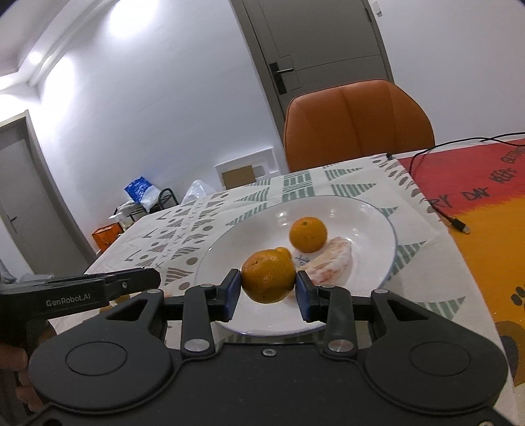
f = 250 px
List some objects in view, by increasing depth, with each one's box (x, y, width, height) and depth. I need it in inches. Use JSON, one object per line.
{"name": "black USB cable", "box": [386, 132, 139, 102], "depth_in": 8.8}
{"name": "white plate", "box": [196, 196, 200, 141], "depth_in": 8.9}
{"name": "brown leather chair", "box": [284, 80, 150, 92], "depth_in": 27.1}
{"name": "gray door", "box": [242, 0, 147, 112], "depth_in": 51.5}
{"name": "white plastic bag", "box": [181, 180, 36, 24], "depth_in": 67.7}
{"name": "white plastic bag", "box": [140, 185, 21, 28], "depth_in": 71.7}
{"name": "blue plastic bag", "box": [125, 176, 35, 36], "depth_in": 72.6}

